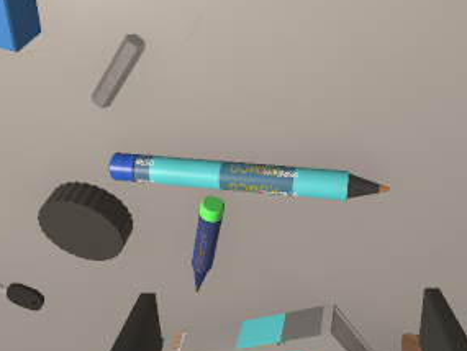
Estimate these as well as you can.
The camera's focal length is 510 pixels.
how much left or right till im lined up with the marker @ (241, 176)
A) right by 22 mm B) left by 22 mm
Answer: B) left by 22 mm
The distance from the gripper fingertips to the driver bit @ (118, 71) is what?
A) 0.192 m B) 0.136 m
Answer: B) 0.136 m
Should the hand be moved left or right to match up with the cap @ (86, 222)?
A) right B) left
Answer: B) left
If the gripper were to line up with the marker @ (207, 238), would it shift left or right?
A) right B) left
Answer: B) left
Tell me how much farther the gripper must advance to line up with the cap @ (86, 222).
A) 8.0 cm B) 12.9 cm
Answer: B) 12.9 cm
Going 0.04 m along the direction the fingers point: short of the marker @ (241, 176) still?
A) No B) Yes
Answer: B) Yes
